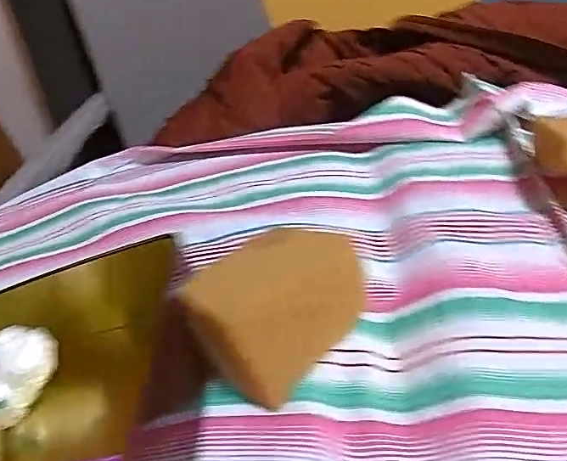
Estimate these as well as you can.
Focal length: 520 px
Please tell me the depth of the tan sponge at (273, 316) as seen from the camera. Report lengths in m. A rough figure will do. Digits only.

0.21

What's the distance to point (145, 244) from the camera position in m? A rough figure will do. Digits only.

0.27

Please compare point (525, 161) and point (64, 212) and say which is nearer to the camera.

point (525, 161)

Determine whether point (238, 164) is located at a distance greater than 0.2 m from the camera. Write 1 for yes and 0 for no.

1

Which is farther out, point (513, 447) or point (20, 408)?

point (20, 408)

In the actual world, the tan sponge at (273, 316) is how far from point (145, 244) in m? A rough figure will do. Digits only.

0.10

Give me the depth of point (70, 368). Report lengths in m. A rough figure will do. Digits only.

0.28

